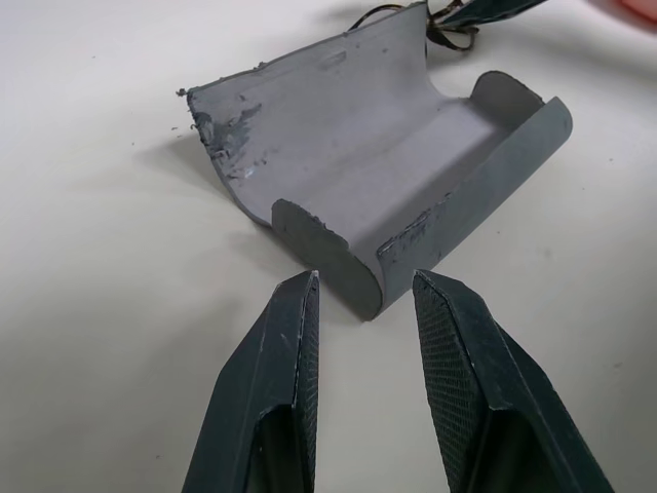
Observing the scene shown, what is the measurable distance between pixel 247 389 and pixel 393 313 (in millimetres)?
91

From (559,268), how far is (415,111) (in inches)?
4.33

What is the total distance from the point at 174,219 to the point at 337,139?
0.088 metres

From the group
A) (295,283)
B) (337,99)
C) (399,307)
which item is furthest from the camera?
(337,99)

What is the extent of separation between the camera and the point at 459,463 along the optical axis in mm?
70

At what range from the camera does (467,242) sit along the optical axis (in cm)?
17.3

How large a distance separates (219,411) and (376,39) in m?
0.197

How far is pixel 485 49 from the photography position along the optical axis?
27.0cm

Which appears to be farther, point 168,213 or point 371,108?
point 371,108

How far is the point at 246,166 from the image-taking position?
177mm

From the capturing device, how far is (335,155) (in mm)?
193

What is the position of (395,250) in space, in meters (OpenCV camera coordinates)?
(0.021, 0.001, 0.124)

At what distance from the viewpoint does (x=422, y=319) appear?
0.332 ft

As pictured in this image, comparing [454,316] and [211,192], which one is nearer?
[454,316]

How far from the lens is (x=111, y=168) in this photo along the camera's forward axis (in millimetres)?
171

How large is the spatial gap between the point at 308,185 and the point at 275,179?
0.015 m

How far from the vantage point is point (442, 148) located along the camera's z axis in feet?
0.658

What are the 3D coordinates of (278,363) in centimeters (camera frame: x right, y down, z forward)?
(-0.8, 1.9, 6.7)

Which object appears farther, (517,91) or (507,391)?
(517,91)

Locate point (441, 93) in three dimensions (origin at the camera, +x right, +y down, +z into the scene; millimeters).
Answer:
(66, -90, 236)

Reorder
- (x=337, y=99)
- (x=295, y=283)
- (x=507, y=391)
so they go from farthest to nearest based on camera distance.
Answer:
(x=337, y=99), (x=295, y=283), (x=507, y=391)

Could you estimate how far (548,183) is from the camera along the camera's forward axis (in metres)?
0.201

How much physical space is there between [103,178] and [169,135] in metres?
0.037
